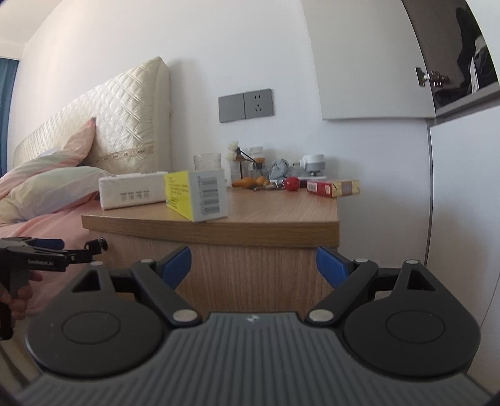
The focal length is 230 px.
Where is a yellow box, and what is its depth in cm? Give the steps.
Location: (197, 195)
Opposite edges: (195, 171), (197, 221)
Span in the image = √((197 - 195)² + (221 - 171)²) = 50 px
Actual span ≈ 5.1 cm
Depth = focal length × actual span / span in the image = 230 × 5.1 / 50 = 23.5 cm
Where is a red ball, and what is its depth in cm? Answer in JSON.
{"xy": [292, 184], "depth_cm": 43.2}
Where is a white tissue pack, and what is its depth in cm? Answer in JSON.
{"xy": [131, 189], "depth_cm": 37.5}
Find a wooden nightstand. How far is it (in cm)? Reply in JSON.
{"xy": [254, 259], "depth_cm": 22.7}
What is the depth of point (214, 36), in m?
0.667
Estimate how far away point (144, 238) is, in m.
0.277
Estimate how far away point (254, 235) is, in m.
0.216
